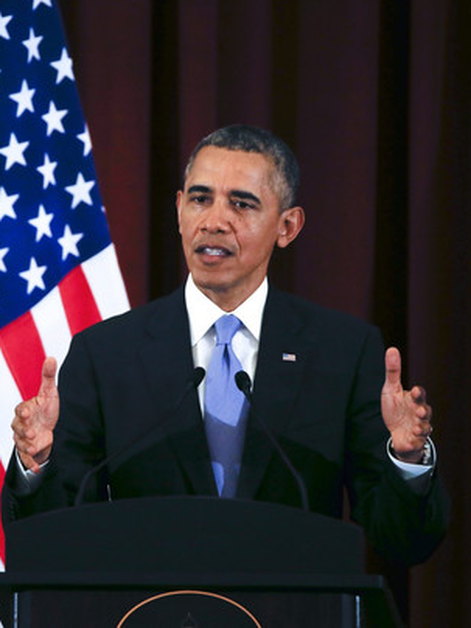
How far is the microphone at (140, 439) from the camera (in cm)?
887.5
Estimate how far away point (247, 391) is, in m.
8.87
